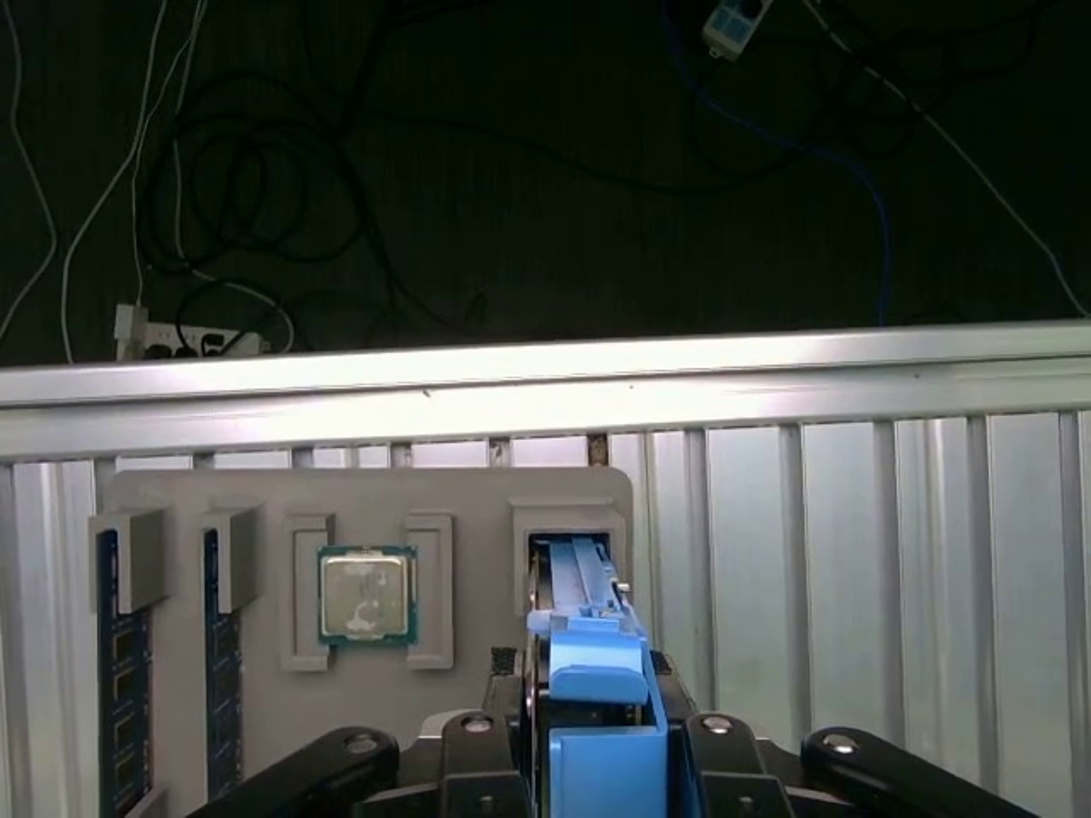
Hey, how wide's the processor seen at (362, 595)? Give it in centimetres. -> 3.7
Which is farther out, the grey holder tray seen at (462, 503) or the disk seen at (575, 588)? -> grey holder tray
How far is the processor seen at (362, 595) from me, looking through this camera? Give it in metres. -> 0.254
